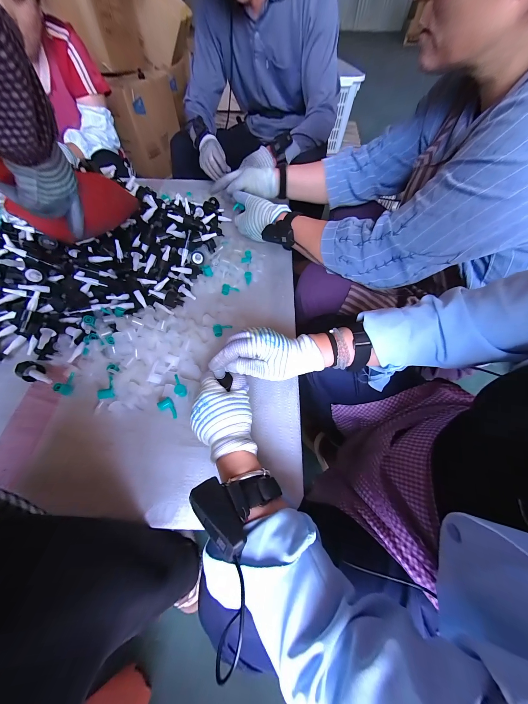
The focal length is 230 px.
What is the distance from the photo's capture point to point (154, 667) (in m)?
0.516

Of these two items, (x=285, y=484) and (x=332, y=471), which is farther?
(x=332, y=471)

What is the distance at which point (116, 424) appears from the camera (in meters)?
0.354

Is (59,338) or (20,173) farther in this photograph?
(59,338)

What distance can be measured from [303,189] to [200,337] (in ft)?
1.574

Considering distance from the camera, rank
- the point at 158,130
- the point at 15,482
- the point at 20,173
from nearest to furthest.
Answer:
the point at 20,173, the point at 15,482, the point at 158,130

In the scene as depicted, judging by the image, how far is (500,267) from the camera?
0.387 m

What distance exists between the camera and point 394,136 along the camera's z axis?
49.7cm

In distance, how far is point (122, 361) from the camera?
1.266 ft

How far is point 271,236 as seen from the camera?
484 millimetres

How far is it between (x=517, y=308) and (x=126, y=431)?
503 millimetres

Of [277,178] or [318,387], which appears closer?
[318,387]

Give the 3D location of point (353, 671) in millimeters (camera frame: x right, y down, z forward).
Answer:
(61, 218, 158)

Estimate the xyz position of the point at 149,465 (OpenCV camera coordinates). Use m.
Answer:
(-0.162, 0.162, 0.328)

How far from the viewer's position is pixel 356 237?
40.1 centimetres

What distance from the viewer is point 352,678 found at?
0.156 meters

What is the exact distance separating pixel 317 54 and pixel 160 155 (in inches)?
40.11

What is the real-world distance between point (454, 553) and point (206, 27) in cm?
131.6

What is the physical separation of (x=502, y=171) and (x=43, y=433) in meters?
0.699

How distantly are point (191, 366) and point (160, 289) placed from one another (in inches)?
7.81

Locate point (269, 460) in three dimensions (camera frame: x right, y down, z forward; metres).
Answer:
(0.008, 0.156, 0.333)

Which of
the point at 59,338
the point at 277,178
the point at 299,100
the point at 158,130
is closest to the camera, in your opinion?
the point at 59,338

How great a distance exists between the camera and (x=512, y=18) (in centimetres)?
25.5
